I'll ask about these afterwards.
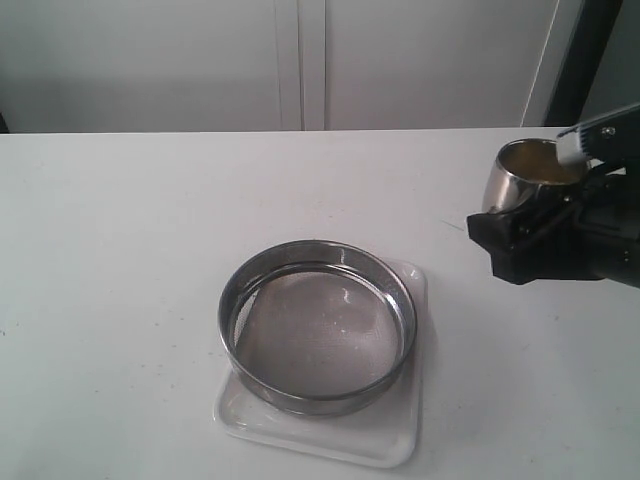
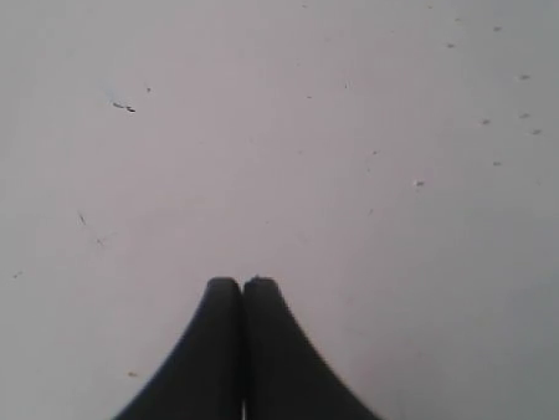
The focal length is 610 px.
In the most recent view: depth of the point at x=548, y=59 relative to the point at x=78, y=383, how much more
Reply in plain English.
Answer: The point at x=548, y=59 is more remote from the camera than the point at x=78, y=383 by 9.1 centimetres.
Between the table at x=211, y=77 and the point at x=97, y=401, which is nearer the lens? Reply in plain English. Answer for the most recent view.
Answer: Depth-wise, of the point at x=97, y=401 and the table at x=211, y=77, the nearer is the point at x=97, y=401.
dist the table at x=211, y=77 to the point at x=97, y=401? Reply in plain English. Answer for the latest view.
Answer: The distance from the table at x=211, y=77 to the point at x=97, y=401 is 17.0 centimetres.
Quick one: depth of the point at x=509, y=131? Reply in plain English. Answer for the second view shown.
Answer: The point at x=509, y=131 has a depth from the camera of 28.6 centimetres.
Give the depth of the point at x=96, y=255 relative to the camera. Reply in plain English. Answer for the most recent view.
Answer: The estimated depth of the point at x=96, y=255 from the camera is 25.3 centimetres.
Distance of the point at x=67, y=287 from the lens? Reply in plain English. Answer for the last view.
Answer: In camera coordinates, the point at x=67, y=287 has a depth of 24.4 centimetres.
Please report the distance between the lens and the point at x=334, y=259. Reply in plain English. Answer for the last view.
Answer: Seen from the camera, the point at x=334, y=259 lies at a depth of 24.9 centimetres.
